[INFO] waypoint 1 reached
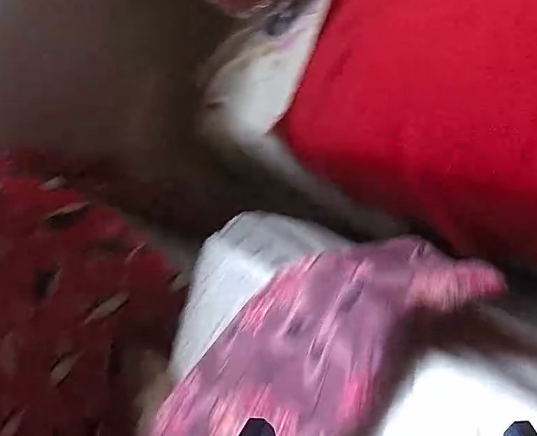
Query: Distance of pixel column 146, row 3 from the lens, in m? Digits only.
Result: 0.566
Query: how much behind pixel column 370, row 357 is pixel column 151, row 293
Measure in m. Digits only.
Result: 0.245
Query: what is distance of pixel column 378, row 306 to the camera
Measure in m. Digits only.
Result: 0.153
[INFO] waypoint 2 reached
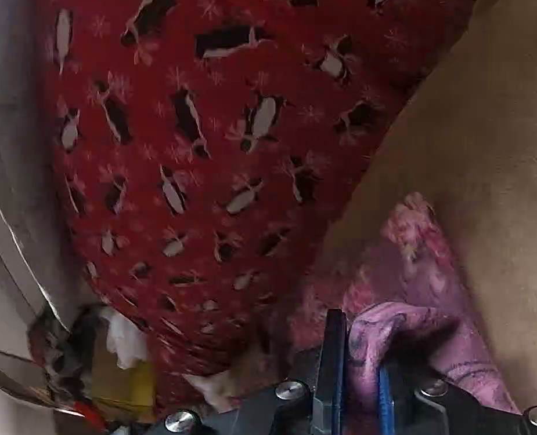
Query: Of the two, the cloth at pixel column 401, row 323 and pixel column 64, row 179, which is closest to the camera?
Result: cloth at pixel column 401, row 323
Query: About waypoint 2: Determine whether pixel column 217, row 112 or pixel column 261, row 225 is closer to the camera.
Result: pixel column 217, row 112
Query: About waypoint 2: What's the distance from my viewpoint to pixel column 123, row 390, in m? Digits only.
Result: 0.973
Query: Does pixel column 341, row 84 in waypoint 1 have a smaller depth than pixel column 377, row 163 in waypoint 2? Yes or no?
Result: no
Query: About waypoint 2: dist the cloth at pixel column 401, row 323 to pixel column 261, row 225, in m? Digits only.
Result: 0.252
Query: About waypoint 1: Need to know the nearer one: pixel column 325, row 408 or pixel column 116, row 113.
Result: pixel column 325, row 408
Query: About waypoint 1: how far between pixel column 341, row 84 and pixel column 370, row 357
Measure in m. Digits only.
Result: 0.193
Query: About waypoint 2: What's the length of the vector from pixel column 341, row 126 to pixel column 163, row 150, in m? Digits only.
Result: 0.141
